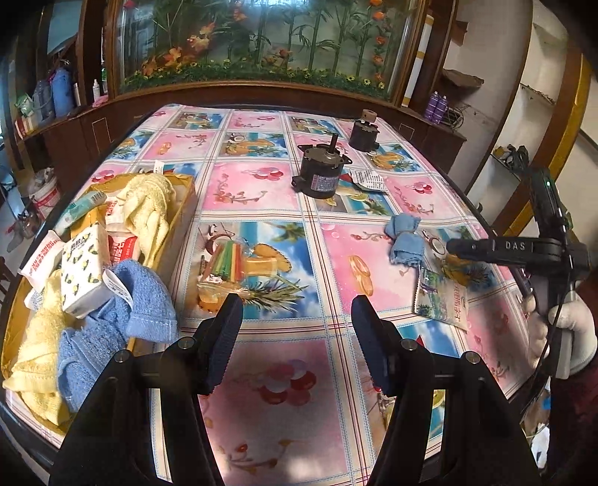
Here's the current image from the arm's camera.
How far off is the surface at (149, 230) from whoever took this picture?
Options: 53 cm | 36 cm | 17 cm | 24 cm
17 cm
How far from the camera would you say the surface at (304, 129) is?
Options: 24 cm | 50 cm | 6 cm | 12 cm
50 cm
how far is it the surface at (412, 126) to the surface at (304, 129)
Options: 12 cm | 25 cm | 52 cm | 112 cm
112 cm
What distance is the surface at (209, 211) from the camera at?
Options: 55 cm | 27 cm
27 cm
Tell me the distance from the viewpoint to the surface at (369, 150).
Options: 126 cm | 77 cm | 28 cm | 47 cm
47 cm
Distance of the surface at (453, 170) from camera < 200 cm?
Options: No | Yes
Yes
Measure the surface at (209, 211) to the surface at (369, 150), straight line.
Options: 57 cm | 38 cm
38 cm
